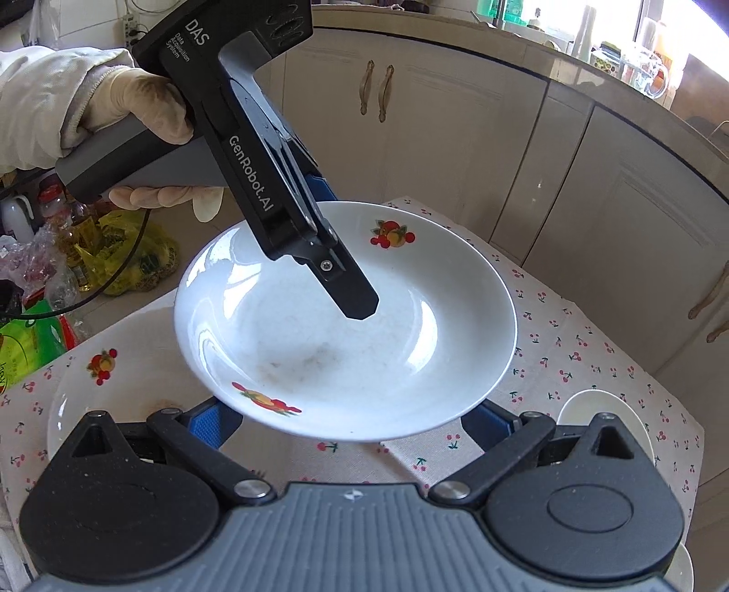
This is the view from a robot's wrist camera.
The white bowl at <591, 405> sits 20.8 cm from the camera.
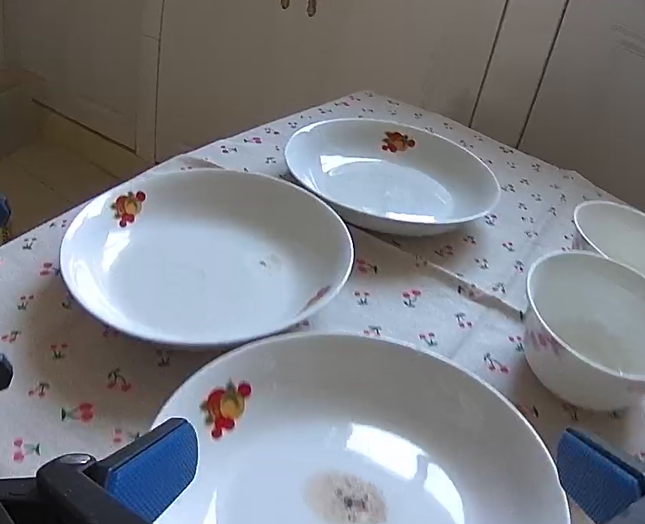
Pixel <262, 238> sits 38.0 cm from the camera.
